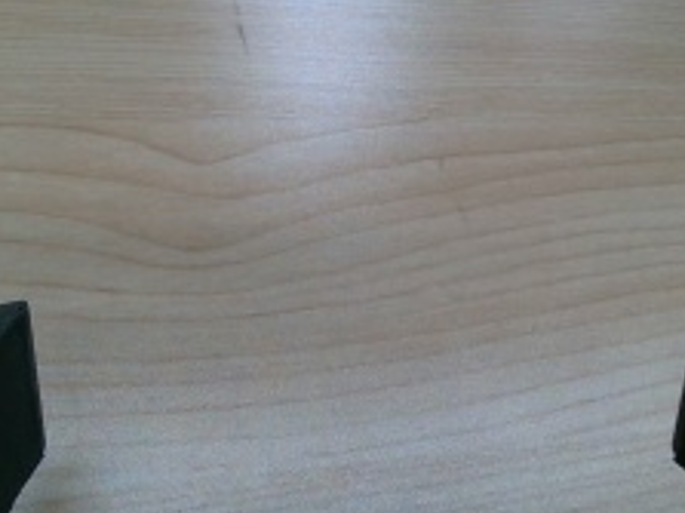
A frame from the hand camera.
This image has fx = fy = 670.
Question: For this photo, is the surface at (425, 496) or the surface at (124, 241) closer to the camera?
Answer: surface at (425, 496)

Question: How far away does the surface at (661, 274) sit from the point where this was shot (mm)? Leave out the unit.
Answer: 157

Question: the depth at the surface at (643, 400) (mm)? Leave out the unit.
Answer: 134

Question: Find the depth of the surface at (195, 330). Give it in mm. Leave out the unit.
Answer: 124

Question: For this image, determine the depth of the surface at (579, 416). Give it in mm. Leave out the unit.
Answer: 129

